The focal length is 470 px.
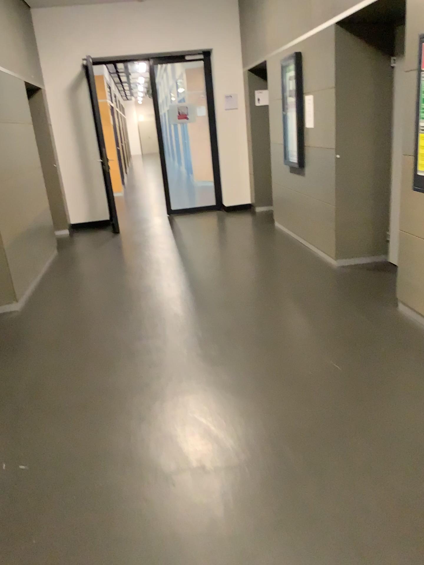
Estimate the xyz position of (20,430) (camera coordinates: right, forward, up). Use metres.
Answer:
(-1.00, 2.44, -0.80)

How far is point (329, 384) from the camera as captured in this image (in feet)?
8.48

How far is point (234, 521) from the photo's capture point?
1760 mm

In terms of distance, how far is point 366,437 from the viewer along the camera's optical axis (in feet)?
6.99

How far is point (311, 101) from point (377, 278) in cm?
183

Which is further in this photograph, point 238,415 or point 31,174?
point 31,174

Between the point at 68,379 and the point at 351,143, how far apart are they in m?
3.03

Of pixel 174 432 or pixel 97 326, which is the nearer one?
pixel 174 432

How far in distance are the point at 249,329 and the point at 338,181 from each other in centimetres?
173

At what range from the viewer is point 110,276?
4891 mm

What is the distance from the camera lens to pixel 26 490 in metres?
2.01

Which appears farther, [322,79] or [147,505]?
[322,79]

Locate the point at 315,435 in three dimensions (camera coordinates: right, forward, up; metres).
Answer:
(0.49, 2.18, -0.74)

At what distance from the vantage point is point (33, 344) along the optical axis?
3480 millimetres

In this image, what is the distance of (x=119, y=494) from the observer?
6.37 feet

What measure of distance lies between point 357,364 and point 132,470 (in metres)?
1.44

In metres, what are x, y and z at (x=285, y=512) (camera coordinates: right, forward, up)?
(0.28, 1.77, -0.89)

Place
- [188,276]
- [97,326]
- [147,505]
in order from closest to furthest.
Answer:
[147,505], [97,326], [188,276]

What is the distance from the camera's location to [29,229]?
4621mm

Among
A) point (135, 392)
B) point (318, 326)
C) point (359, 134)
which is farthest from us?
point (359, 134)

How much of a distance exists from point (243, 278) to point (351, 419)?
2.31 m

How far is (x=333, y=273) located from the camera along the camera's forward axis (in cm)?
438

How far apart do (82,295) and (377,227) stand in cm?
286
